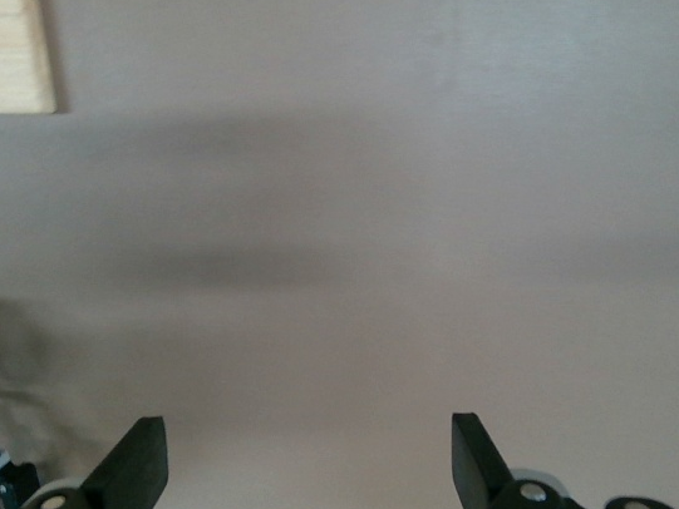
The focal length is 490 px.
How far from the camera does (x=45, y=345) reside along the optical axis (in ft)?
1.343

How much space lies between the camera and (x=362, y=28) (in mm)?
319

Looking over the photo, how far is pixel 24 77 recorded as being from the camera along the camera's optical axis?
32.8cm

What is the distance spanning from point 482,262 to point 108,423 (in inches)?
13.80

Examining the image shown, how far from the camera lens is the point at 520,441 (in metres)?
0.415

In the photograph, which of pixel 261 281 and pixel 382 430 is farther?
pixel 382 430

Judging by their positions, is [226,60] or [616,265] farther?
[616,265]

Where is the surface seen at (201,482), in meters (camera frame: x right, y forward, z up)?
(-0.127, 0.447, -0.209)

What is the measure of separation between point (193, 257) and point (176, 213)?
3.6 centimetres

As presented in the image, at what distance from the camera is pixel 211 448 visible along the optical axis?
17.10 inches

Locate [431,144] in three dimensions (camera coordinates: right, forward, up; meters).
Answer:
(0.065, 0.341, 0.078)

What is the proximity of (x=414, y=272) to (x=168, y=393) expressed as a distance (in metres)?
0.234

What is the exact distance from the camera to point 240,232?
14.53 inches

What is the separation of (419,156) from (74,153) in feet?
0.830

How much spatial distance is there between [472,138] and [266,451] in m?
0.315

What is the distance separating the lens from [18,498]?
1.296 ft

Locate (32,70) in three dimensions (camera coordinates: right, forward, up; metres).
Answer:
(-0.210, 0.327, 0.126)

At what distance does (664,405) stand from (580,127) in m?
0.245

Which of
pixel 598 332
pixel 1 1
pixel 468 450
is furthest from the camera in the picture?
pixel 598 332

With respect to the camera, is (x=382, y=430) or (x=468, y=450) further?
(x=382, y=430)

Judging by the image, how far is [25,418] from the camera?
17.09 inches

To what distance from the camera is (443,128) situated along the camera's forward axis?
33.7cm

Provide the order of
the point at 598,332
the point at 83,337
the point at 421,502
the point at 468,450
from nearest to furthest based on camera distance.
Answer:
the point at 468,450 → the point at 598,332 → the point at 83,337 → the point at 421,502
